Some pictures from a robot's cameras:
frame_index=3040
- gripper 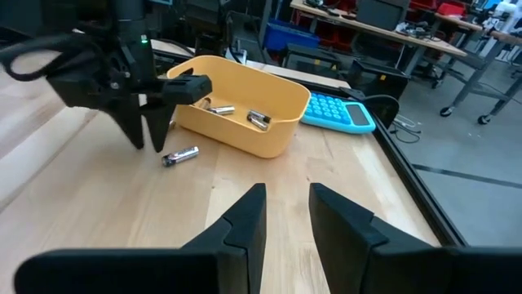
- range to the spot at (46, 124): 353 millimetres
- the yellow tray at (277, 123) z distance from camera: 350 millimetres
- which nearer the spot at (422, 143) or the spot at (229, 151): The spot at (229, 151)
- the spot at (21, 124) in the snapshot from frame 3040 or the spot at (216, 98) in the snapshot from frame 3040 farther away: The spot at (216, 98) in the snapshot from frame 3040
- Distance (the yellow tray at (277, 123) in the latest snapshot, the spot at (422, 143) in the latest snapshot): 2661 millimetres
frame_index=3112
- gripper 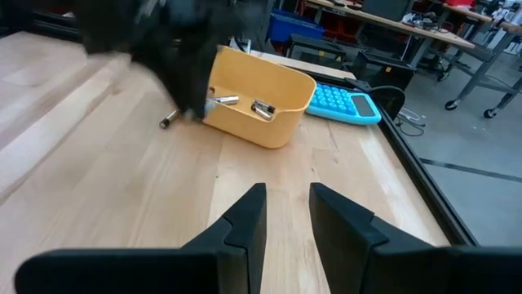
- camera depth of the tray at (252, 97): 487 millimetres
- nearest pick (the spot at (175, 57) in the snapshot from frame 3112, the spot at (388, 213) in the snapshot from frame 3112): The spot at (175, 57) in the snapshot from frame 3112
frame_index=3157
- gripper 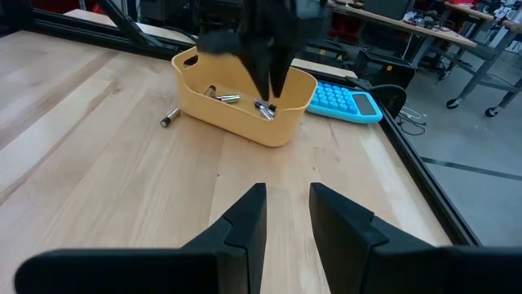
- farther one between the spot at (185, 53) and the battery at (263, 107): The battery at (263, 107)
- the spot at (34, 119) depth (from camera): 333 millimetres
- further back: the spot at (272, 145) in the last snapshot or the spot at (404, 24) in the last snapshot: The spot at (404, 24) in the last snapshot
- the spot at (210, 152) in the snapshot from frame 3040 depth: 382 millimetres
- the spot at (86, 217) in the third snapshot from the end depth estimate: 260 millimetres
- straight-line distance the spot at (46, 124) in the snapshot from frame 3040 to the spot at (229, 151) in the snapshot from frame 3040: 251 millimetres
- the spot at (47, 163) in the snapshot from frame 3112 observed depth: 287 millimetres
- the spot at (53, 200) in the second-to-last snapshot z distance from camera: 255 millimetres
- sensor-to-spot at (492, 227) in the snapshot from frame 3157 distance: 1690 millimetres
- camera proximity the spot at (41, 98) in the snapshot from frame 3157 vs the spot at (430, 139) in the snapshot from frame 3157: The spot at (41, 98) in the snapshot from frame 3157
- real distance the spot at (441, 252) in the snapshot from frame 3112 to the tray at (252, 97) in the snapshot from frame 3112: 463 millimetres
